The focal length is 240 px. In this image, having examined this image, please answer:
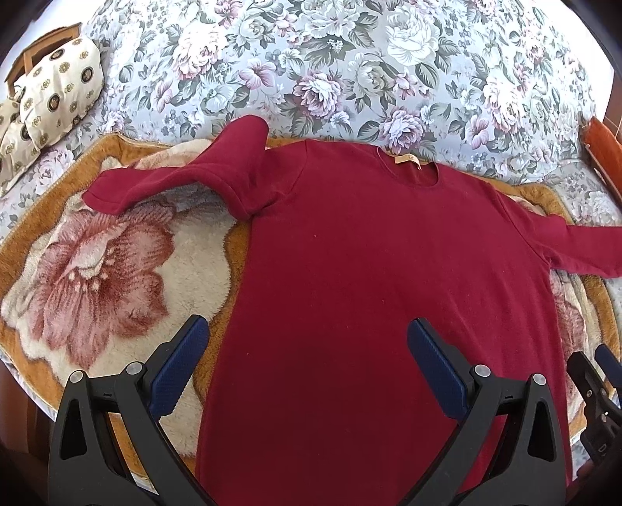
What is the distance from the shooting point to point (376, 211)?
0.246 m

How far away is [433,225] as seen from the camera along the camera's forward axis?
0.240 meters

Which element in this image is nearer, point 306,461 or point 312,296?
point 306,461

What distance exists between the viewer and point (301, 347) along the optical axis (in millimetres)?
156

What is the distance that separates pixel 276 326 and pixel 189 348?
0.081 metres

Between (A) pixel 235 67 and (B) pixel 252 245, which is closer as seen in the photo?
(B) pixel 252 245

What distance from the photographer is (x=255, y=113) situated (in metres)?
0.357

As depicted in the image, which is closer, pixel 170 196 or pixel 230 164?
pixel 230 164

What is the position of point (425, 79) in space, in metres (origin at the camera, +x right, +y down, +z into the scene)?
(0.204, -0.305, 0.298)

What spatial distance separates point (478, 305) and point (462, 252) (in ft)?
0.208

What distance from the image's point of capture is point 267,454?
10.9cm

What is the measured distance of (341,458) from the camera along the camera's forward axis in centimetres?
10.8

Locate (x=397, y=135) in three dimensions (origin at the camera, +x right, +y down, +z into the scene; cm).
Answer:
(15.4, -20.7, 35.9)

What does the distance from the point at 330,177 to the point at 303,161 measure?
4.9cm

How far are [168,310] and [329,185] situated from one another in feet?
0.695

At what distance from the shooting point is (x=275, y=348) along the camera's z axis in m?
0.156

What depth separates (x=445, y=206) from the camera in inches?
10.45

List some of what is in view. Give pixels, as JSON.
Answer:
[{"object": "fleece blanket", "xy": [96, 273]}]
